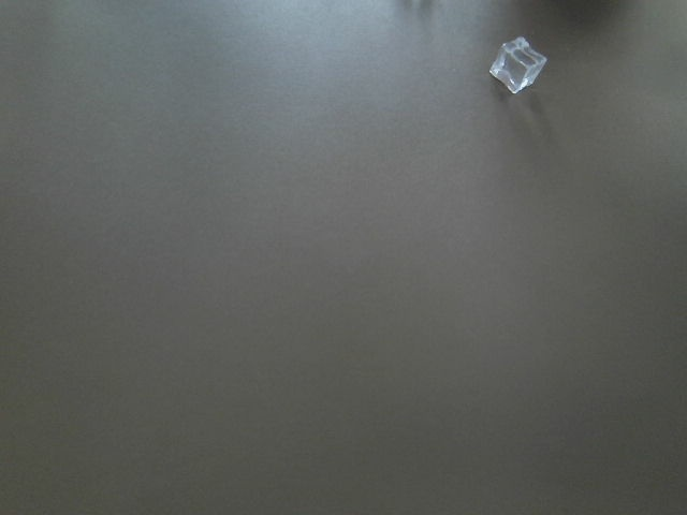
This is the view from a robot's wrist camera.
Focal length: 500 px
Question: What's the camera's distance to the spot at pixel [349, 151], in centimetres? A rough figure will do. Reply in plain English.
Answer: Roughly 26cm.

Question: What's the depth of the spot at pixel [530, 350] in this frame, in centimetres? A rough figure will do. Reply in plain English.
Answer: Around 22cm.

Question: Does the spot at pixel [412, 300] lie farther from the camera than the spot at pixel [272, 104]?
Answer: No

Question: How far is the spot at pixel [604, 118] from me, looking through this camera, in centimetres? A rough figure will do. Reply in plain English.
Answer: 29cm or so.

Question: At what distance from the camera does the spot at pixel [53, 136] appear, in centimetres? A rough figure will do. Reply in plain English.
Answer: I'd estimate 25cm.

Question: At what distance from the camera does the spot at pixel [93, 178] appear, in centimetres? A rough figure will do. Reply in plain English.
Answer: 24cm or so.

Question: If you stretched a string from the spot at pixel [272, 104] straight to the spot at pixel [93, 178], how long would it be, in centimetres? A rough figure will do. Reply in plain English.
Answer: Straight line: 10cm.

